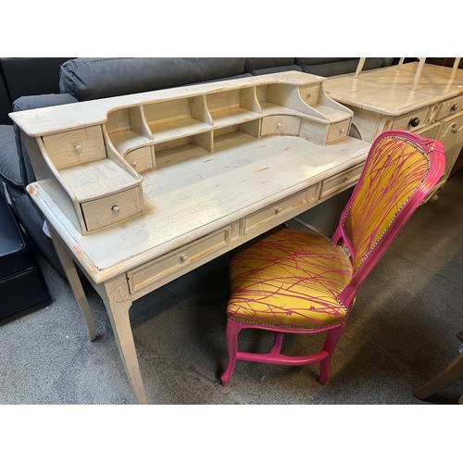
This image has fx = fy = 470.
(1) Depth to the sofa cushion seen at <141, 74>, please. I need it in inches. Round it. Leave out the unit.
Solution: 74
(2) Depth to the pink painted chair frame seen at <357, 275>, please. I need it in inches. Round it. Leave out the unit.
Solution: 58
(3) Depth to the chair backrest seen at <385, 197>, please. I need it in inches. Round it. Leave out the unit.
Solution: 58
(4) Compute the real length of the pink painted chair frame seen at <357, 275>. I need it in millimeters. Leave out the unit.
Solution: 1012
